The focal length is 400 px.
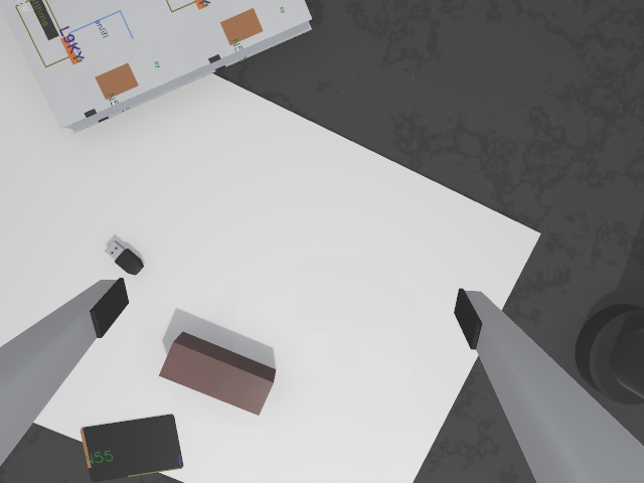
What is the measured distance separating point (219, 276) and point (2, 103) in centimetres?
23.1

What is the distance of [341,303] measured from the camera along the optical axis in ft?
1.198

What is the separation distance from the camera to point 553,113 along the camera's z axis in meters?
0.358

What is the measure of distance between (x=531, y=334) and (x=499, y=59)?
252 mm

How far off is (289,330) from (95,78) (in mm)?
262

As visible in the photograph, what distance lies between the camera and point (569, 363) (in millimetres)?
383

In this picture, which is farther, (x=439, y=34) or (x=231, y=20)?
(x=439, y=34)

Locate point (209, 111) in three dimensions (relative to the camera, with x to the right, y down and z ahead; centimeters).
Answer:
(-9.6, -11.2, 34.3)

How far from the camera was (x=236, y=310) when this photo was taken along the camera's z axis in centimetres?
36.2

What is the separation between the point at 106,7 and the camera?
312 millimetres

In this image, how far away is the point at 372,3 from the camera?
342 mm

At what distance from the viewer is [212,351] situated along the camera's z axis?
0.349 meters

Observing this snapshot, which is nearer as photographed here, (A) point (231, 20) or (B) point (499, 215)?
(A) point (231, 20)

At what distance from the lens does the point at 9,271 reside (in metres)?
0.350

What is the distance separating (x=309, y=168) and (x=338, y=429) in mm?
244

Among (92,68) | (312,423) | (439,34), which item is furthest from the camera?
(312,423)

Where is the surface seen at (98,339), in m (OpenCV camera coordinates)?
(-0.201, 0.088, 0.360)
